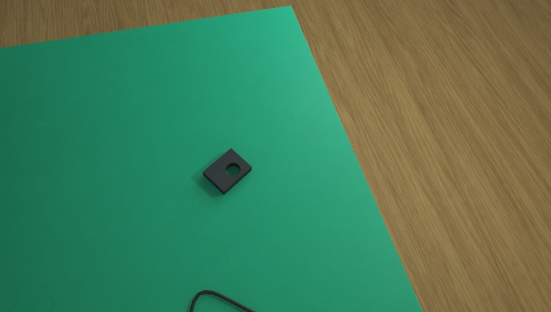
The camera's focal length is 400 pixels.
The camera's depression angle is 62 degrees.
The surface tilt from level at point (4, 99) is 0 degrees.
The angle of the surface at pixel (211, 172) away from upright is 90 degrees.
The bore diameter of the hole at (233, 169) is 27 mm.
